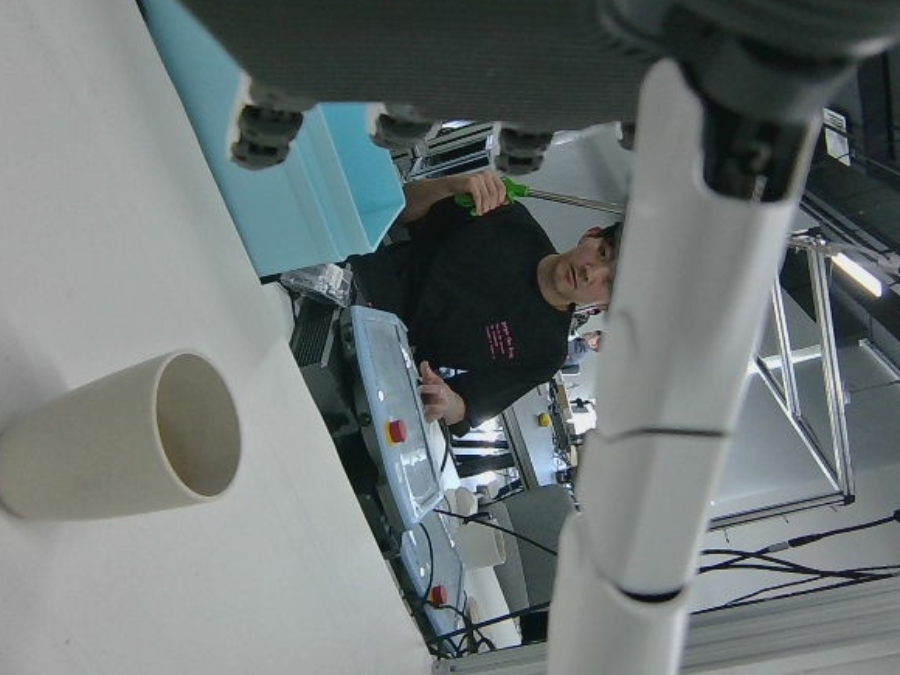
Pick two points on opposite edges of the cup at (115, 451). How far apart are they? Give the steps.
Actual size ≈ 6.7 cm
Opposite edges: (102, 379), (127, 513)
Size in the image = √((127 − 102)² + (513 − 379)²) = 136 px
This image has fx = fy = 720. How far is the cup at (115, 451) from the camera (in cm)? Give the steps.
Distance = focal length × actual size ÷ size in the image = 720 × 6.7 ÷ 136 = 35.5 cm
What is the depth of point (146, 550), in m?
0.458
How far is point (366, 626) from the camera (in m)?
0.748
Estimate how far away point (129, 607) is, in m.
0.430
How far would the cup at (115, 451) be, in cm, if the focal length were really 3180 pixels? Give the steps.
Distance = focal length × actual size ÷ size in the image = 3180 × 6.7 ÷ 136 = 156.7 cm
